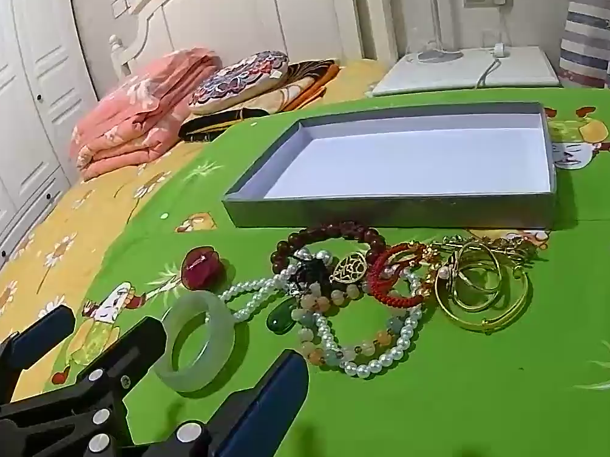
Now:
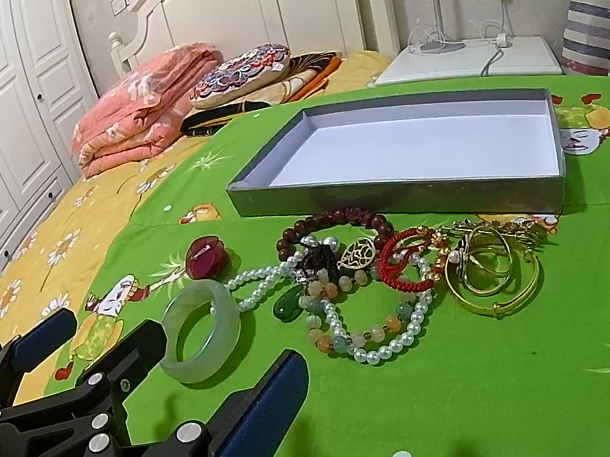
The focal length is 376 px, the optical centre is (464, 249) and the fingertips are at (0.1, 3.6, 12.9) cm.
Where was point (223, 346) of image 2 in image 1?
[217, 356]
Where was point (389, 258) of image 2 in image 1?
[381, 272]
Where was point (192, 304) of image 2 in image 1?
[187, 315]
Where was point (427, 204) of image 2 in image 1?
[418, 219]
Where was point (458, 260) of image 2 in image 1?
[447, 276]
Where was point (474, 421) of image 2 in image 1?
[466, 434]
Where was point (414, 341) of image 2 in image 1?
[404, 356]
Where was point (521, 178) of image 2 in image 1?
[512, 193]
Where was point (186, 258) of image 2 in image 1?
[181, 268]
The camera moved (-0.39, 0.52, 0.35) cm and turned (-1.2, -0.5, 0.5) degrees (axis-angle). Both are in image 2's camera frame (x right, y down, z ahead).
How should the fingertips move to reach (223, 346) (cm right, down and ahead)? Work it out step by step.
Same point in image 1: (217, 356)
Lens distortion: too large to triangulate
Estimated depth: about 19.5 cm
Right of the camera: about -15.2 cm
Down from the camera: about 6.2 cm
Offset = (right, down, depth) - fingertips = (-15.2, 6.2, 19.5) - (0.1, 3.6, 12.9) = (-15.3, 2.6, 6.6) cm
If I closed now, would that point be between the fingertips? no
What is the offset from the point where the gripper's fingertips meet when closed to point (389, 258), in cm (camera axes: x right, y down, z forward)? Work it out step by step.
Same point in image 1: (381, 272)
Lens distortion: small
Without the rotation = (381, 272) rotated by (1.2, 0.5, -0.5) degrees = (385, 265)
Shift in y = 265 - 258 = 7 px, too small to triangulate
Estimated depth: about 24.3 cm
Right of the camera = (x - centre x) * depth / focal length = (389 - 464) * 24.3 / 376 = -4.8 cm
Down from the camera = (y - centre y) * depth / focal length = (258 - 249) * 24.3 / 376 = 0.6 cm
Offset = (right, down, depth) - fingertips = (-4.8, 0.6, 24.3) - (0.1, 3.6, 12.9) = (-4.9, -3.0, 11.4) cm
If I closed now, would that point be between the fingertips? no
